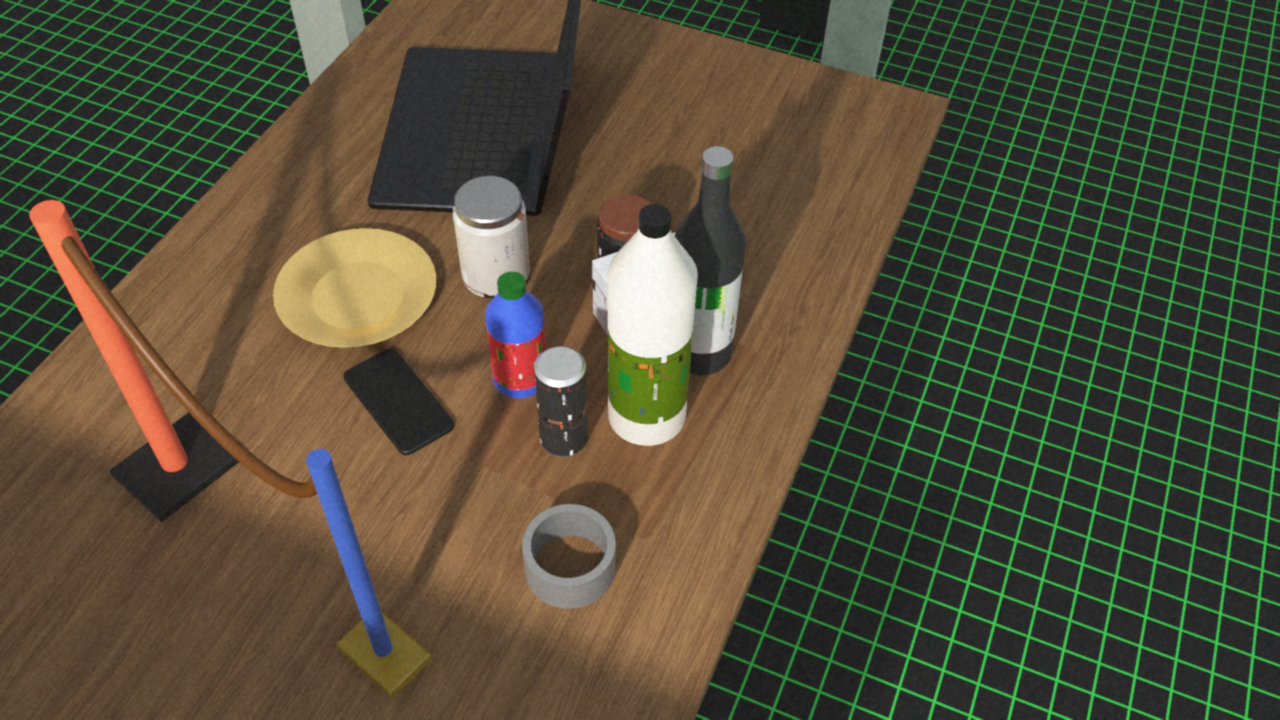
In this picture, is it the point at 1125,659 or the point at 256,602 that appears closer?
the point at 256,602

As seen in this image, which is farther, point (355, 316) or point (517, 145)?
point (517, 145)

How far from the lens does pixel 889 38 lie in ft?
9.924

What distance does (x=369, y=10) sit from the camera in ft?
10.028

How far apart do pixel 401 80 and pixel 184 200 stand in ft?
3.713

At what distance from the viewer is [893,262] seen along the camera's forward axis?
2531 millimetres

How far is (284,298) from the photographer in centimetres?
142.0

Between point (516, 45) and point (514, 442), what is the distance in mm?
718

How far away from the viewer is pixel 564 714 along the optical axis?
3.680ft

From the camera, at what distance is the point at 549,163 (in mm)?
1466

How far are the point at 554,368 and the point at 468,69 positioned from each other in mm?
672

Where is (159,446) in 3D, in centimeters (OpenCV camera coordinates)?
(-49.7, 9.0, 122.8)

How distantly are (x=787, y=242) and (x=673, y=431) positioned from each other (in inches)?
13.49

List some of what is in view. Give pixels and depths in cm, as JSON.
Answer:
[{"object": "can", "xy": [561, 400], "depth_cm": 122.0}, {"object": "bottle", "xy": [514, 336], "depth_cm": 126.9}]

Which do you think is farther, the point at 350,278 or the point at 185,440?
the point at 350,278

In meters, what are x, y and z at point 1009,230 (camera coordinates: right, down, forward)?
(0.809, -0.283, 2.598)

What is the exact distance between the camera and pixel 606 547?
47.30 inches

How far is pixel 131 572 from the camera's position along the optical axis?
120.6cm
